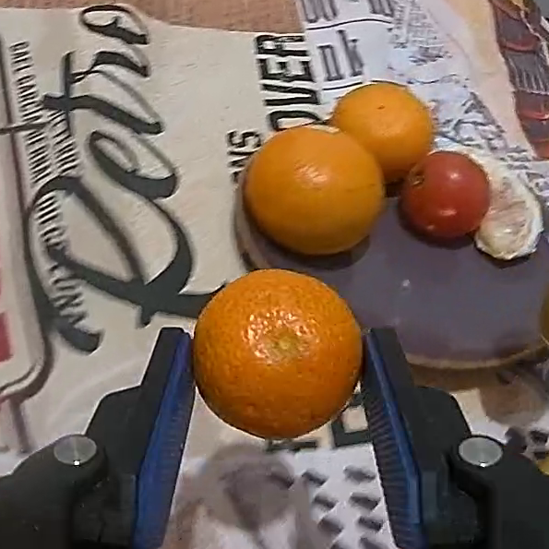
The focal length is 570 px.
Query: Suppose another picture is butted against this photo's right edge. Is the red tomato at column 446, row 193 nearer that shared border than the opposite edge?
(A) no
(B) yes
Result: (B) yes
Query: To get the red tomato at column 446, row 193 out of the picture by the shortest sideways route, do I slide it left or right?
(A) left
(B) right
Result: (B) right
